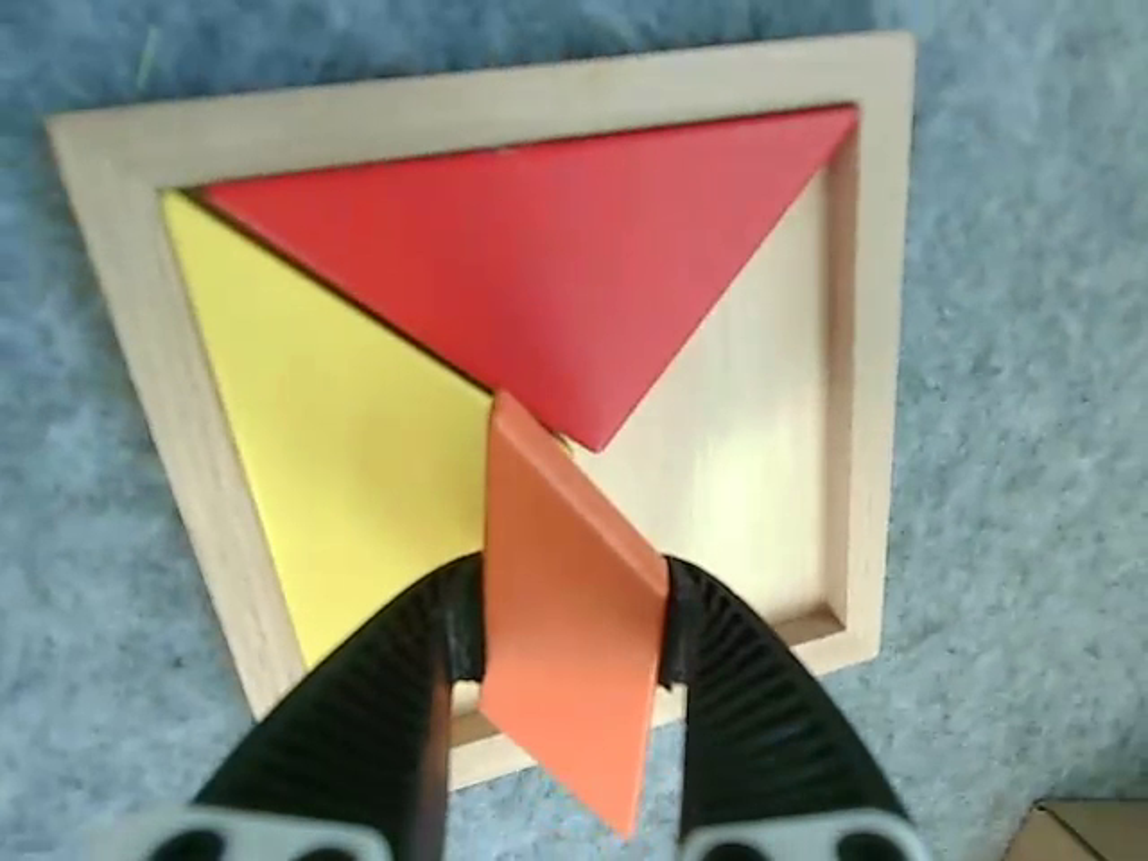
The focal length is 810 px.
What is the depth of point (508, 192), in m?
0.116
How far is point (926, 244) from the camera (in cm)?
15.4
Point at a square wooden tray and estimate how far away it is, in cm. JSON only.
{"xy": [126, 359], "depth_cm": 10.9}
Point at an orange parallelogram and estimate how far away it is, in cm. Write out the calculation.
Position in the image: (565, 666)
Edges: (482, 609), (665, 618)
Size in the image = √((665 - 482)² + (618 - 609)²) = 183 px
Real size ≈ 2.6 cm
Distance = focal length × real size / size in the image = 810 × 2.6 / 183 = 11.5 cm
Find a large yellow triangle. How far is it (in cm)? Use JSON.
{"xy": [343, 467], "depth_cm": 12.4}
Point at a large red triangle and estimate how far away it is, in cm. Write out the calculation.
Position in the image: (558, 269)
Edges: (528, 145), (565, 437)
Size in the image = √((565 - 528)² + (437 - 145)²) = 294 px
Real size ≈ 4.5 cm
Distance = focal length × real size / size in the image = 810 × 4.5 / 294 = 12.4 cm
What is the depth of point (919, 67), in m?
0.140
